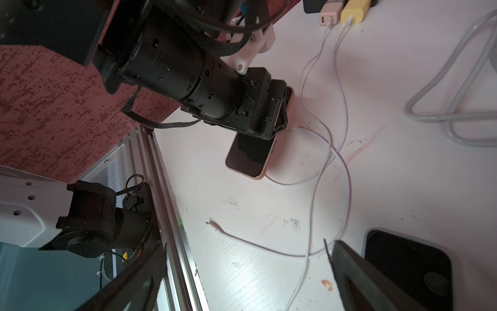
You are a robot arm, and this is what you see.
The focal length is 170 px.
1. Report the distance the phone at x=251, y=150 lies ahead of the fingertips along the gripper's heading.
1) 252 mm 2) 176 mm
2
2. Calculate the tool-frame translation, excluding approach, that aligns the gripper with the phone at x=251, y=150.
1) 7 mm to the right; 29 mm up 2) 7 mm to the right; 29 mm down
2
